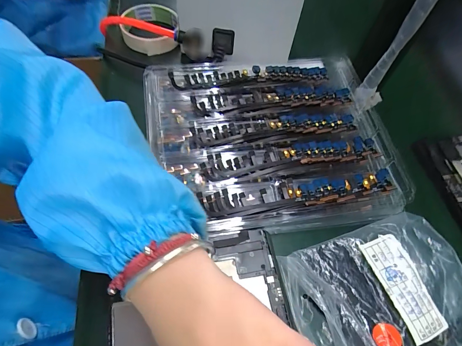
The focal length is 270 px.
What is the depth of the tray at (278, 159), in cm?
31.9
